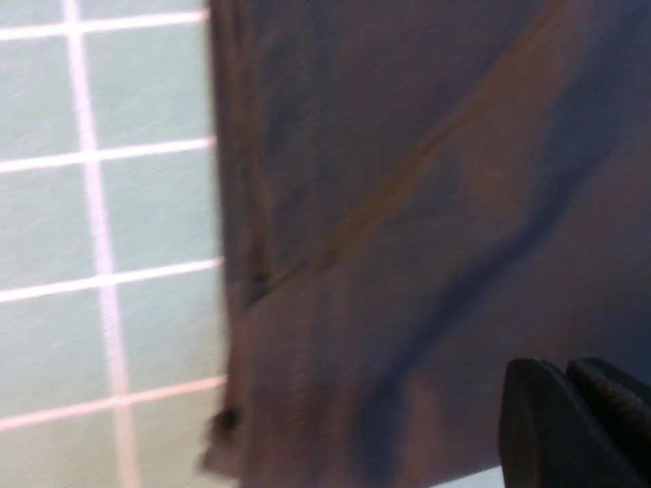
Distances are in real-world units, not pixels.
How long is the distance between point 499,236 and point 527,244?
0.038 feet

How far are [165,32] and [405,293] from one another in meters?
0.117

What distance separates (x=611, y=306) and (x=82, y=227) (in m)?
0.187

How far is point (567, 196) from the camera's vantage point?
22.2cm

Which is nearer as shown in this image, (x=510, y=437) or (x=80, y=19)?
(x=510, y=437)

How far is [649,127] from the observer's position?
0.739 ft

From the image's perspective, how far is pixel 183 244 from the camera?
20.3 centimetres

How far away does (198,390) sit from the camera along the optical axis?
205 millimetres

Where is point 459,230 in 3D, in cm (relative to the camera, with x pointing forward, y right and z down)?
(21.4, 4.7, -0.5)

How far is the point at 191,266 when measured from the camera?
0.204 meters

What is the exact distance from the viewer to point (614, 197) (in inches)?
8.83

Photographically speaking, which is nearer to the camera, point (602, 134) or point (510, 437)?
point (510, 437)

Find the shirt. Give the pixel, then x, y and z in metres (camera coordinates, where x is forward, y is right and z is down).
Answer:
(464, 203), at (0.214, 0.048, -0.014)

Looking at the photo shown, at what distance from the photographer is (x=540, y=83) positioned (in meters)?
0.217

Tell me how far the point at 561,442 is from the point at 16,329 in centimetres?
16.9

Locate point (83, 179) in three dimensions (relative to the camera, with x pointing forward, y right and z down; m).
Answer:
(0.197, -0.077, -0.021)

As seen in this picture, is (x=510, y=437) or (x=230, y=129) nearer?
(x=510, y=437)

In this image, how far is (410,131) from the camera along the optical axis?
0.212 m
